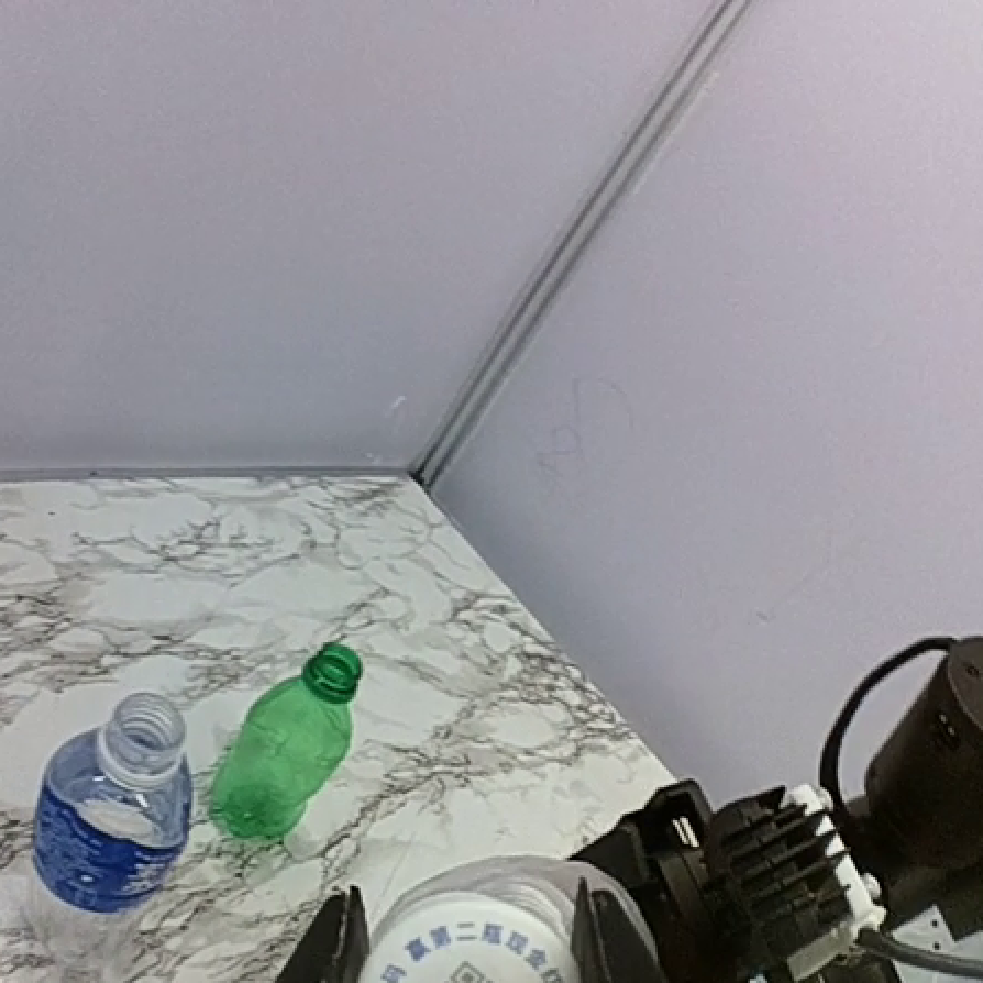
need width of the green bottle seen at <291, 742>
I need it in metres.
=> 0.058 m
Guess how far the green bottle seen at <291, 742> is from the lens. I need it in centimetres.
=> 38.8 cm
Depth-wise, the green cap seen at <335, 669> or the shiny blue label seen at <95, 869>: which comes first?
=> The shiny blue label
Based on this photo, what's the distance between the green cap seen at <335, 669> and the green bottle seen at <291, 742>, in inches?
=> 2.0 in
